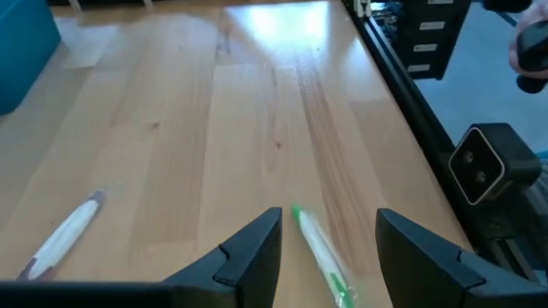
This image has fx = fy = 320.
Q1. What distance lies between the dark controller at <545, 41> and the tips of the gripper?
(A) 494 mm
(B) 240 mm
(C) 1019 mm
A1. B

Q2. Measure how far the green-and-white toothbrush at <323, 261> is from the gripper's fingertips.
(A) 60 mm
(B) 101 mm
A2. B

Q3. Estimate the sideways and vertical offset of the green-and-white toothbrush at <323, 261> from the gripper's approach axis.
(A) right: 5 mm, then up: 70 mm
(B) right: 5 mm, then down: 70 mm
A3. B

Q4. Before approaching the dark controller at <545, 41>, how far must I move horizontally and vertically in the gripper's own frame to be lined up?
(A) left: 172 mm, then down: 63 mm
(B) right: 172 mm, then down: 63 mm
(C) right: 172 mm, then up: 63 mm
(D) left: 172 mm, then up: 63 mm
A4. C

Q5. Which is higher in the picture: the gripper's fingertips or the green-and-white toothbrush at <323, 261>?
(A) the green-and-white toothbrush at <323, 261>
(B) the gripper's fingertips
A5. B

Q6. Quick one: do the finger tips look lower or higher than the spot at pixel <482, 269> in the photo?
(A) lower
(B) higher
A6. B

